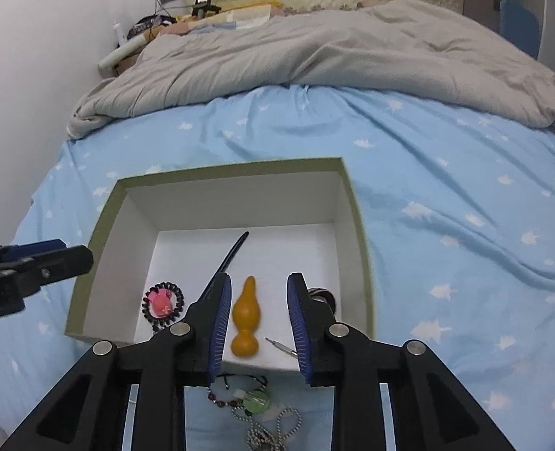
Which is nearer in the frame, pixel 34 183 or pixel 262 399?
pixel 262 399

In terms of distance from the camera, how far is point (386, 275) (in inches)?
10.42

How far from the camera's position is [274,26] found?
2.418 ft

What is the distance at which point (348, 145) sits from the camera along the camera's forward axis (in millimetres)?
382

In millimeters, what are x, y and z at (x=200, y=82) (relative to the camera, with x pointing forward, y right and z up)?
(491, -164, 314)

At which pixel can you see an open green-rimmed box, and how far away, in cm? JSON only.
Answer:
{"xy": [358, 228], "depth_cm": 19.0}

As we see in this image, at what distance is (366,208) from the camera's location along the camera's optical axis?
12.41 inches

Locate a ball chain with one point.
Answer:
[274, 433]

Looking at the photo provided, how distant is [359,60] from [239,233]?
421 mm

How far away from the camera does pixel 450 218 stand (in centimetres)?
27.9

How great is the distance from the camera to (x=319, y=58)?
0.46 meters

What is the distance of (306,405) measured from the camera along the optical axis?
201 millimetres

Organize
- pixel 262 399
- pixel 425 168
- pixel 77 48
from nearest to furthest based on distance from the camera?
pixel 262 399 → pixel 425 168 → pixel 77 48

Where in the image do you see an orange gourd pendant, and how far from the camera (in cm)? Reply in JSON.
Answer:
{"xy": [245, 311], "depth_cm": 24.3}

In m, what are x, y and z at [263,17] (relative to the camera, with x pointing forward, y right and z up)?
(0.892, -0.040, 0.934)

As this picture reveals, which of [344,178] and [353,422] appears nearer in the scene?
[353,422]

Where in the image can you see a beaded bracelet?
[224, 393]

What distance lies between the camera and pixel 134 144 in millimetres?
471

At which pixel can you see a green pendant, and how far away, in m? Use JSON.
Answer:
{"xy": [257, 401], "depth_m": 0.204}

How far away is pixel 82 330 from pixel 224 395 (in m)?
0.15

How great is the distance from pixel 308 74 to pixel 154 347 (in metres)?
0.56

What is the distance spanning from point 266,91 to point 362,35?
295 mm
